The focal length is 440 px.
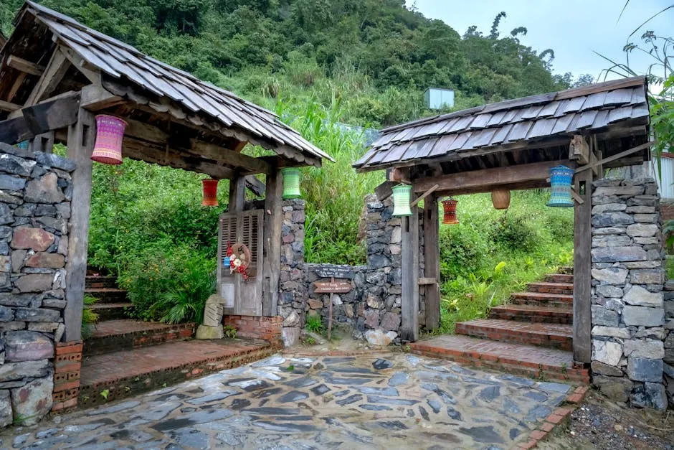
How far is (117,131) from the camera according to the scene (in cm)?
462

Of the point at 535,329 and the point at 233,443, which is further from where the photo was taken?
the point at 535,329

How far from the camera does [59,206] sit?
4352 mm

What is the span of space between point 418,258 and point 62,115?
5.47 m

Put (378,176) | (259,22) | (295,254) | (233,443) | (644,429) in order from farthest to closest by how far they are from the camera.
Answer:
(259,22) → (378,176) → (295,254) → (644,429) → (233,443)

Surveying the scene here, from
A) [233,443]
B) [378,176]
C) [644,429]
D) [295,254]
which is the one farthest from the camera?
[378,176]

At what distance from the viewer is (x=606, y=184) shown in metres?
5.48

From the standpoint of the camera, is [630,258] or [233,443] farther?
[630,258]

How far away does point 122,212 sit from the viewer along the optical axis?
10.2 m

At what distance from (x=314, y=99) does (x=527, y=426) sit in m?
14.6

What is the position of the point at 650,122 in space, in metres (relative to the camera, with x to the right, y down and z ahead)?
(3.82, -1.25, 5.32)

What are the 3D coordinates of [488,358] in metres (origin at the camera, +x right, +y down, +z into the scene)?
(2.14, 1.88, 6.18)

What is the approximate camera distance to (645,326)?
5.13m

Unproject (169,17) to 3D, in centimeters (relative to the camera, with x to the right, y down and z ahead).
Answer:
(-852, -1054, 2227)

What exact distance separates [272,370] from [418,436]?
8.71ft

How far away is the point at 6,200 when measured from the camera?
13.0 feet

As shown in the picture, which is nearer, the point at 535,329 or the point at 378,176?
the point at 535,329

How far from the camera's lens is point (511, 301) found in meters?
8.99

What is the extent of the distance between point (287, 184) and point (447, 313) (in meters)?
4.22

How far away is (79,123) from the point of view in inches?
182

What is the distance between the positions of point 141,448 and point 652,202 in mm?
5937

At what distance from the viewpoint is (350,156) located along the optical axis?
37.8ft

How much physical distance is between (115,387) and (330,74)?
67.8 ft
